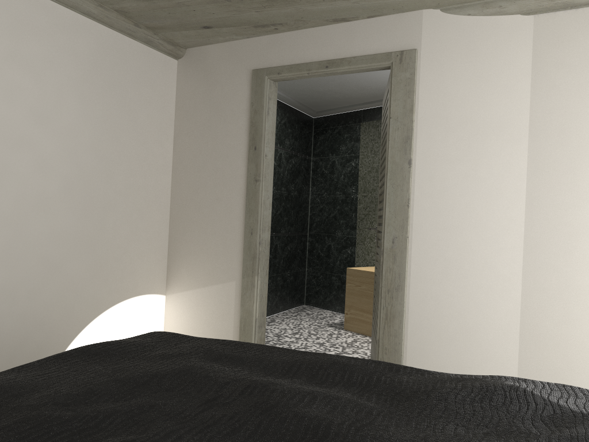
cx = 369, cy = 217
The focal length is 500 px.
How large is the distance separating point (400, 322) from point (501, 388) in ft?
6.55

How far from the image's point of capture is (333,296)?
707cm

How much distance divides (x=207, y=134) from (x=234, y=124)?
1.03 ft

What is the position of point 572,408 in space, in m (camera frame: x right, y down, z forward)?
(0.59, 0.56, 1.47)

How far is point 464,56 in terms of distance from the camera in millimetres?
3416

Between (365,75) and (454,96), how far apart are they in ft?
6.88

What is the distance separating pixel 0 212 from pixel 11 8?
4.23ft

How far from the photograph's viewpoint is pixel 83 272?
377 centimetres

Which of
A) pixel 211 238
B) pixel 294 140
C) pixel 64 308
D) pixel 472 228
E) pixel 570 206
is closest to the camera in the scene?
pixel 570 206

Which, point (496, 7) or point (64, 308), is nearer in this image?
point (496, 7)

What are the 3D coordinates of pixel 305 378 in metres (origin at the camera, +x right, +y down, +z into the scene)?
(-0.21, 0.53, 1.64)

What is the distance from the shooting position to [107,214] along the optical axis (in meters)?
3.97

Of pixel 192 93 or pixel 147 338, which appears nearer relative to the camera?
pixel 147 338

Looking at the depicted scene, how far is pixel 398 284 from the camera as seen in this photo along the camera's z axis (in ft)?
11.6

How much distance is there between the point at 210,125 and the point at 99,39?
1.04 meters

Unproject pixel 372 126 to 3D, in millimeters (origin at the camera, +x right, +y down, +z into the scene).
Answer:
(35, -1196, 6655)

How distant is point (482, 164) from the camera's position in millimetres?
3364

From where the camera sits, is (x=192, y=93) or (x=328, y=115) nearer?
(x=192, y=93)

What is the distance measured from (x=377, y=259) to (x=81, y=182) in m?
2.39

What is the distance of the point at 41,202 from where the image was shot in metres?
3.43

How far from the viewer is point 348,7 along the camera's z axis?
3.53 metres

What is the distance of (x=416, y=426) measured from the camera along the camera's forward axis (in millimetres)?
1262

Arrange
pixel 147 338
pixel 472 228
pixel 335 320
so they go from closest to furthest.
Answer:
1. pixel 147 338
2. pixel 472 228
3. pixel 335 320
